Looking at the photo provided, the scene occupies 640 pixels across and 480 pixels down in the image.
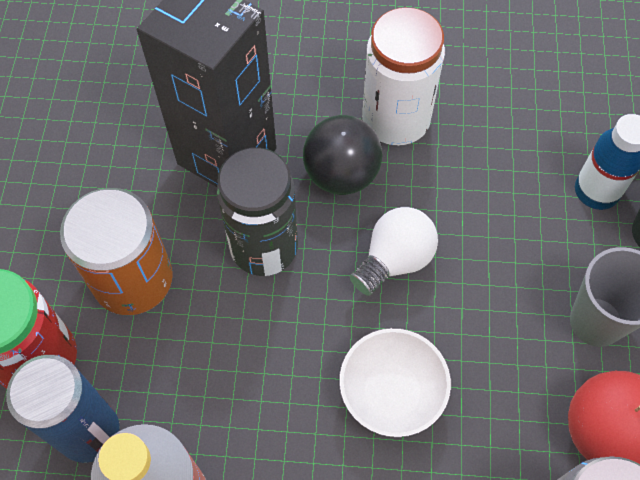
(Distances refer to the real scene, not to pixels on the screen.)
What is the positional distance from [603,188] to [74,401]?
49.3cm

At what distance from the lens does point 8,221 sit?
0.807 meters

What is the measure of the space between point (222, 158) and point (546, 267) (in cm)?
31.2

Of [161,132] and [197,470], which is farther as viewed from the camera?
[161,132]

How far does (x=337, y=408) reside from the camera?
0.729 m

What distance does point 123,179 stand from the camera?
82.6 cm

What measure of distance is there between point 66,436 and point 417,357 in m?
0.295

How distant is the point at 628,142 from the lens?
718 millimetres

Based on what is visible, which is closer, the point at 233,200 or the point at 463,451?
the point at 233,200

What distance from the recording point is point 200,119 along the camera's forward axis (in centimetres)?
71.6

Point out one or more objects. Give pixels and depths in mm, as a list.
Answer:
- cup (612,295): 755 mm
- can (117,250): 672 mm

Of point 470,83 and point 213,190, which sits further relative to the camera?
point 470,83

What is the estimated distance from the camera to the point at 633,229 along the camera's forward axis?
0.795 m

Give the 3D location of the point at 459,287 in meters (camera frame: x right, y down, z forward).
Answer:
(0.127, 0.043, 0.777)

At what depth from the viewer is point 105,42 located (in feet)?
2.942

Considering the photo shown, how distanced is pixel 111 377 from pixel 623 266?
448mm

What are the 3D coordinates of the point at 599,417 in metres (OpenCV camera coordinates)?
(0.216, 0.137, 0.657)

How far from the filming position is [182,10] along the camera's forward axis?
65.6cm
